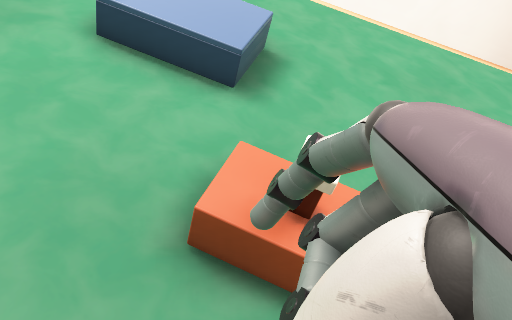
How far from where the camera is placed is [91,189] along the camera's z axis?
1.225 feet

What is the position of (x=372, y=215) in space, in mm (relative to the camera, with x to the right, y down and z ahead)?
(39, 19, 154)

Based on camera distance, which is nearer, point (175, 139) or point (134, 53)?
point (175, 139)

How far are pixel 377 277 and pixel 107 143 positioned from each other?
372mm

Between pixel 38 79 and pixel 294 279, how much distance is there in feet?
1.070

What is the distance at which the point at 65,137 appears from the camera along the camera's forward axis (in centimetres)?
41.0

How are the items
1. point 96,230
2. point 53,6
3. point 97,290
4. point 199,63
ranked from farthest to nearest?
point 53,6 → point 199,63 → point 96,230 → point 97,290

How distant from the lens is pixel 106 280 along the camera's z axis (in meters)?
0.318

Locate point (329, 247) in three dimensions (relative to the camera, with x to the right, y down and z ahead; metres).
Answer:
(0.027, 0.032, 0.169)

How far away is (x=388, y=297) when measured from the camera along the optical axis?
8.0 centimetres

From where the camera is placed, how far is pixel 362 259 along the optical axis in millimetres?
86

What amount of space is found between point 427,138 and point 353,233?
70mm

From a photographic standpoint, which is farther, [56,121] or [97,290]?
[56,121]

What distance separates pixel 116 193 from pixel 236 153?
10.4 centimetres

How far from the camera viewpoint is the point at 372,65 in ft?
2.144

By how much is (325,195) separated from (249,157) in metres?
0.070

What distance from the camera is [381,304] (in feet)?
0.263

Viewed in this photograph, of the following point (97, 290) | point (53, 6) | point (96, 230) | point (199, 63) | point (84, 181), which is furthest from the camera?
point (53, 6)

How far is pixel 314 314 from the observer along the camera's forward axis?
0.090 meters

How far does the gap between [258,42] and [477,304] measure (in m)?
0.522

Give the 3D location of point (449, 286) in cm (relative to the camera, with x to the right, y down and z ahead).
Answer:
(3.2, 2.1, 7.6)

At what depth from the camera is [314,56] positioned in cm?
63.3

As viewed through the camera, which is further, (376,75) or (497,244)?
(376,75)
